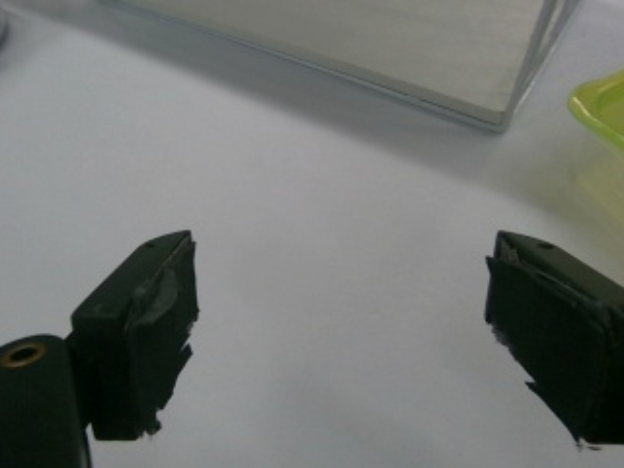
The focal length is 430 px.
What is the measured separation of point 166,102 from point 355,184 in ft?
0.526

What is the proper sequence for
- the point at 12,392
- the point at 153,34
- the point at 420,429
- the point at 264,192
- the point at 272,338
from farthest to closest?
the point at 153,34 → the point at 264,192 → the point at 272,338 → the point at 420,429 → the point at 12,392

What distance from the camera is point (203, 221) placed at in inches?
9.82

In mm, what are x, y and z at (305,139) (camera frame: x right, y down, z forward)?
(-4, -61, 273)

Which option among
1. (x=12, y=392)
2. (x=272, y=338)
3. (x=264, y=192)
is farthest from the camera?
(x=264, y=192)

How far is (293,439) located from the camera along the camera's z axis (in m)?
0.183

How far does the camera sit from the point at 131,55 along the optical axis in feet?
1.133

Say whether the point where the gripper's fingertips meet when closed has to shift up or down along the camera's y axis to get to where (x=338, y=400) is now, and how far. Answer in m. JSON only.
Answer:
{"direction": "down", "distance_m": 0.068}

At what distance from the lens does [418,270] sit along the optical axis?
0.217 metres

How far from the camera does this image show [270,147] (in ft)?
0.896

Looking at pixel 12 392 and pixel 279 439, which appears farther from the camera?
pixel 279 439

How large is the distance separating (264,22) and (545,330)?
1.020ft

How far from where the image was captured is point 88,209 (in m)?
0.265

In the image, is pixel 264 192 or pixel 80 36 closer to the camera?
pixel 264 192

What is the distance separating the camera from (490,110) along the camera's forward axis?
0.818 ft

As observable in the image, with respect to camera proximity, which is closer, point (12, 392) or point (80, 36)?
point (12, 392)

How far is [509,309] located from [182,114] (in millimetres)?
269

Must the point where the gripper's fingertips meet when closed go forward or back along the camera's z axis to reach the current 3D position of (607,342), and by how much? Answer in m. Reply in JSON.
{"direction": "back", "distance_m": 0.047}

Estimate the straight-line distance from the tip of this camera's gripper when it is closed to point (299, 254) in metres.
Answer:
0.118

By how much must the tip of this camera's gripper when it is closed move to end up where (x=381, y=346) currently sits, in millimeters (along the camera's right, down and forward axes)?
(25, 46, 87)

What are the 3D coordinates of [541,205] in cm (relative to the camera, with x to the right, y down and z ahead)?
(12.2, -1.5, 22.7)

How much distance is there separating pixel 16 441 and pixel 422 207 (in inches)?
8.42

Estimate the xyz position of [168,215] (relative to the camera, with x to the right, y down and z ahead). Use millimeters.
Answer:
(-87, -11, 255)

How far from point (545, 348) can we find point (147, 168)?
10.12 inches

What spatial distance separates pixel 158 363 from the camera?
7.5cm

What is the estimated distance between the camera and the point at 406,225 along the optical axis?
231mm

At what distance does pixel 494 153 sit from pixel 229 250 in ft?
0.536
